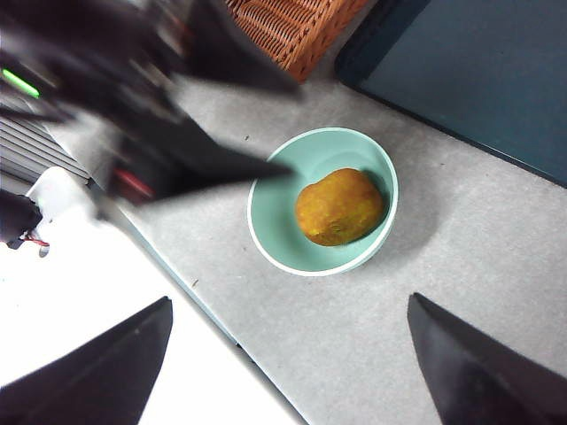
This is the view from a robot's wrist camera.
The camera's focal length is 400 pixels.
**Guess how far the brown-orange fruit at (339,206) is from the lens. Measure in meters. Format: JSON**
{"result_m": 0.304}

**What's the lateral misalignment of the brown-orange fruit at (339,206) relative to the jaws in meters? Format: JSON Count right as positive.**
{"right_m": 0.037}

